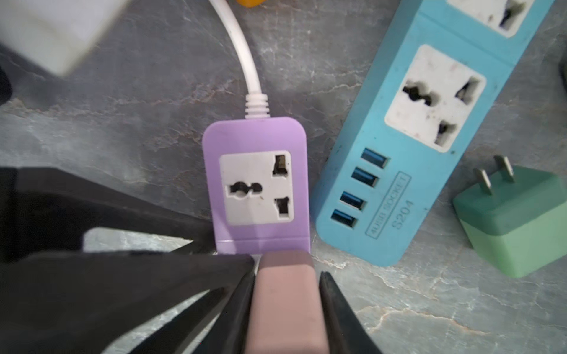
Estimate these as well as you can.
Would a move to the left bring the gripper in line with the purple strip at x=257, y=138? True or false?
True.
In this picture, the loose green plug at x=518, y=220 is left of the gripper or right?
right
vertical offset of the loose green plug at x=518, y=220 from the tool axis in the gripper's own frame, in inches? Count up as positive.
0.8
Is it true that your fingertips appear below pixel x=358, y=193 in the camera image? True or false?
True.
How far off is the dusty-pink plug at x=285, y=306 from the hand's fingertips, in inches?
1.0
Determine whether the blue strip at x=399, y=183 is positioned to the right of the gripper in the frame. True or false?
True.
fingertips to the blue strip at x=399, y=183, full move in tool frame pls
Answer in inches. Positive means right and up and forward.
(2.2, 1.6, 0.8)
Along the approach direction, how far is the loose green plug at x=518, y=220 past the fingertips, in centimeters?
1.7
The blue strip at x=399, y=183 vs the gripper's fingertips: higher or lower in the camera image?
Higher.
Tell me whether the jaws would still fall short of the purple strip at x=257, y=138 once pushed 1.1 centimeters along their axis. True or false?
True.
